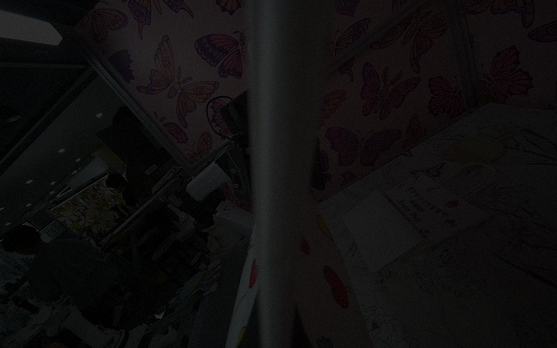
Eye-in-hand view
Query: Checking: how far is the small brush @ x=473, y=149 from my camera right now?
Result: 55.3 centimeters.
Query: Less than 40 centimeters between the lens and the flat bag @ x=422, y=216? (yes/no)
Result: No.
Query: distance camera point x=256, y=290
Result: 8.0 centimeters.
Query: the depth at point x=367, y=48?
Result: 65.1 centimeters.
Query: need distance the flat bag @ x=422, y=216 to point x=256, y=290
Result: 57.1 centimeters.
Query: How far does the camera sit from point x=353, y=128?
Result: 75.5 centimeters.
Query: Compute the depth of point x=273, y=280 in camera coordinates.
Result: 6.6 centimeters.
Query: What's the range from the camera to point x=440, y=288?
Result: 37.9 centimeters.
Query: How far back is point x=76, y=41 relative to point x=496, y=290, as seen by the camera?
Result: 26.9 centimeters.
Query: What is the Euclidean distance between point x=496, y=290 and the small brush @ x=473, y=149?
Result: 37.7 centimeters.
